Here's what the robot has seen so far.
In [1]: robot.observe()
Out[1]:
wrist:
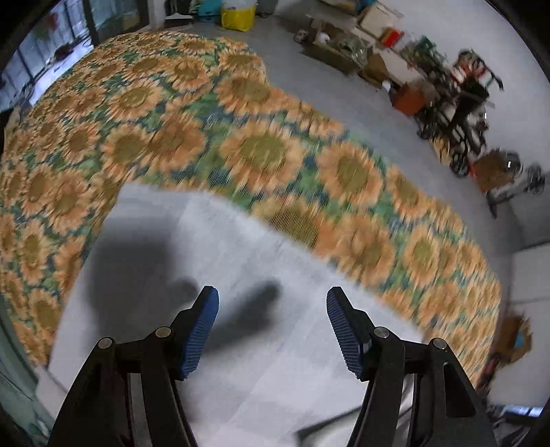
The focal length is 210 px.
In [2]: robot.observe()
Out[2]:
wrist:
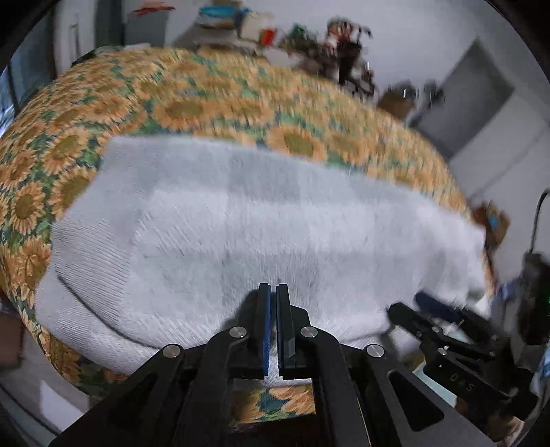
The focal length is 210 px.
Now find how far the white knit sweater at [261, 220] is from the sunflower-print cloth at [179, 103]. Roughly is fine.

About 8in.

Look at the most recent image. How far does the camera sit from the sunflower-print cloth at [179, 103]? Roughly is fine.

About 9in.

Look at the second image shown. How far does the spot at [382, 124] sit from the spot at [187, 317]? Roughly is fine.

About 22in.

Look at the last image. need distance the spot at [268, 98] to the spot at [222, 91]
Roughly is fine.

About 3in.

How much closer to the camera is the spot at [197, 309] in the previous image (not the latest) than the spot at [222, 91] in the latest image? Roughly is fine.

7in.

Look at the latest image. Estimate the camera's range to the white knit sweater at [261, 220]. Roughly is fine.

About 6in.

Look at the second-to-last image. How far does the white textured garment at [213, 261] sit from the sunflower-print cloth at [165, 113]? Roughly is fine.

About 7in.

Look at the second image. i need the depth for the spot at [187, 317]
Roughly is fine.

About 4in.

